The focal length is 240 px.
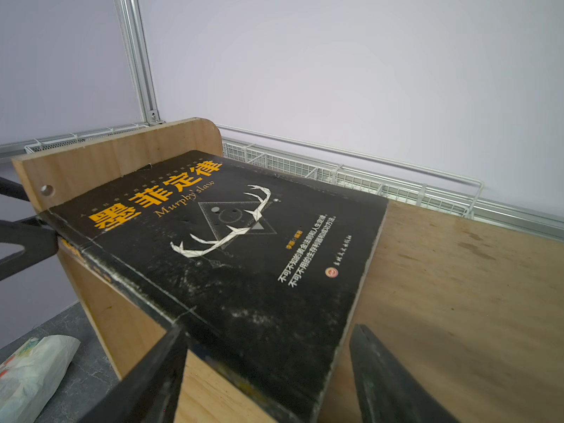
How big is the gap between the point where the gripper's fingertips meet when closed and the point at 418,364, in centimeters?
7.1

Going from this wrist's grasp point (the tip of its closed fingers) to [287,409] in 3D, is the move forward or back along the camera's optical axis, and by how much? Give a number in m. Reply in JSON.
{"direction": "back", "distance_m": 0.018}

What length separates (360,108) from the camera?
1.179ft

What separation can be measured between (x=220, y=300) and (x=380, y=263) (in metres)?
0.112

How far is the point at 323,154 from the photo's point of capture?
42.1 centimetres

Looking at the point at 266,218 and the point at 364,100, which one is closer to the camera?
the point at 266,218

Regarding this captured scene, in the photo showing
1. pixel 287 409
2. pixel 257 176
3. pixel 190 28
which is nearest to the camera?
pixel 287 409

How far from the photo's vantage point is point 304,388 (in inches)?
3.26

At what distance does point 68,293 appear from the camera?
0.603 m

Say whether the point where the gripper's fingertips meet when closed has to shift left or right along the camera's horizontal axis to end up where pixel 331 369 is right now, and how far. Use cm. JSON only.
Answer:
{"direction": "right", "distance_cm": 2.5}

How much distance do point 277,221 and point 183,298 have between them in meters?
0.074

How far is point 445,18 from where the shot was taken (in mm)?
274

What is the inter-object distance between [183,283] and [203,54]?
20.48 inches

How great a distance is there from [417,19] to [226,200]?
12.16 inches

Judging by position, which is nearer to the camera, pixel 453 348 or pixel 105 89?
pixel 453 348

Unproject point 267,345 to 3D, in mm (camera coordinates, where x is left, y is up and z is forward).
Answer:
(6, -49, 94)

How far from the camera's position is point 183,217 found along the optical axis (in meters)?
0.161

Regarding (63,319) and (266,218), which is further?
(63,319)

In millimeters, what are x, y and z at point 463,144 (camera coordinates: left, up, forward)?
(-227, 80, 312)

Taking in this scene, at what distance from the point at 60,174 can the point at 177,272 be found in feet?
0.428

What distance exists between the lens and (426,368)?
110 mm

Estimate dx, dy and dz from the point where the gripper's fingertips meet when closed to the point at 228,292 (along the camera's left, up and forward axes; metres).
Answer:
(0.018, 0.011, 0.017)

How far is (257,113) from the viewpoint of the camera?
0.466m

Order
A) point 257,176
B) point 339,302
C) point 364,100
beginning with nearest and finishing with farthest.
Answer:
point 339,302
point 257,176
point 364,100

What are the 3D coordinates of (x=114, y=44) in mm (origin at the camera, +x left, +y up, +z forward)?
(420, 390, 551)

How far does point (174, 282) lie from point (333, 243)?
89 mm

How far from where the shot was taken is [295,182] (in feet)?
0.671
